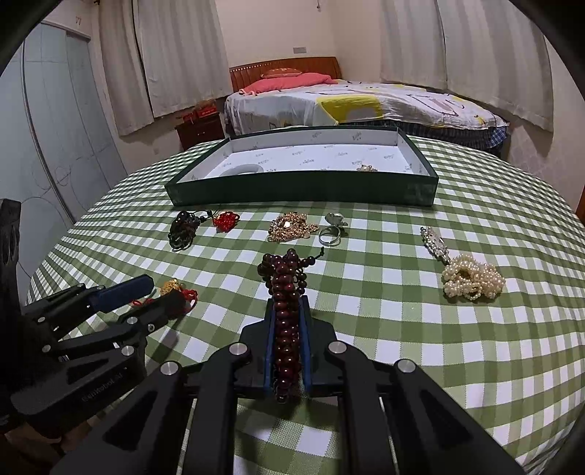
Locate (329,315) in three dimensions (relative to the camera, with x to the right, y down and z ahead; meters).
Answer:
(0.027, 0.040, 0.130)

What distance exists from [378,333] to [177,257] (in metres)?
0.182

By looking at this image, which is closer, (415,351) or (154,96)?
(415,351)

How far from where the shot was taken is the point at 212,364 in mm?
63

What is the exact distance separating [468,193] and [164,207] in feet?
1.350

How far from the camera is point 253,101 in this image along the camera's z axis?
107.5cm

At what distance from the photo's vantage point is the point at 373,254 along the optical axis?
0.524 feet

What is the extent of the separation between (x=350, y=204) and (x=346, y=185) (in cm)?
2.0

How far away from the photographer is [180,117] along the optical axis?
169.2 centimetres

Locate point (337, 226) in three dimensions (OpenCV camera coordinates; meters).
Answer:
(0.043, -0.020, 0.183)

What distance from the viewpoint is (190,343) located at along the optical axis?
0.128 meters

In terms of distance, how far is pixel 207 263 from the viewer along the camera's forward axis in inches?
7.20

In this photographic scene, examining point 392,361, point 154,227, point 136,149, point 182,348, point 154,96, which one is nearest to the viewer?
point 392,361

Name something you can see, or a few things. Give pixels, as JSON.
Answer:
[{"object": "bead bracelet", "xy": [285, 292]}]

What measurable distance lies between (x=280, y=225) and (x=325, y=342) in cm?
13.4

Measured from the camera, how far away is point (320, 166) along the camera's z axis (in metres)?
0.287

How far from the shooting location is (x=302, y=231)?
0.619 feet

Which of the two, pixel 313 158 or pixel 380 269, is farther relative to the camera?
pixel 313 158
